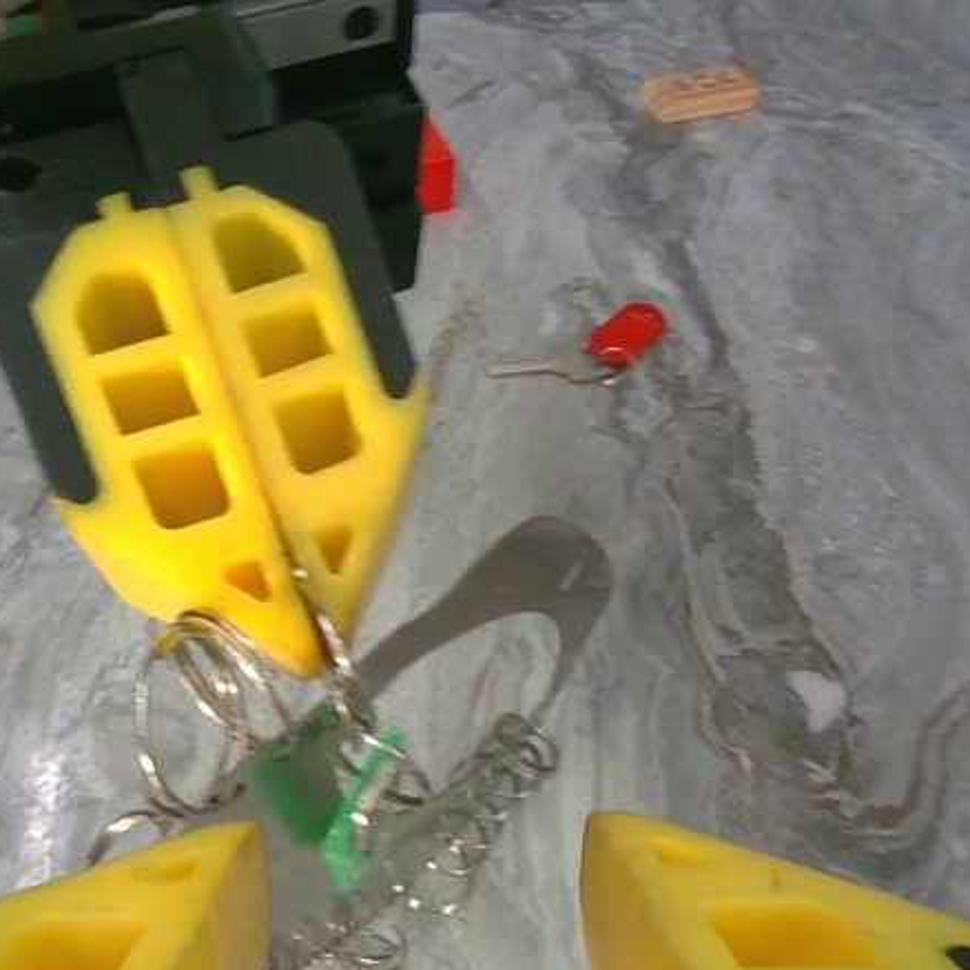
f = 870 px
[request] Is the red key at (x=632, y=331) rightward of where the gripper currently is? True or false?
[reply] true
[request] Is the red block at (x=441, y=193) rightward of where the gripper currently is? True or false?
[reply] true
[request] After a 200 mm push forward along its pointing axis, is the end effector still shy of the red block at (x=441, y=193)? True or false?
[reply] true
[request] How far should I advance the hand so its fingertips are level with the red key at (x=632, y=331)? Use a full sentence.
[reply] Along where the gripper points, the separation between its tips and the red key at (x=632, y=331) is 31.6 cm.
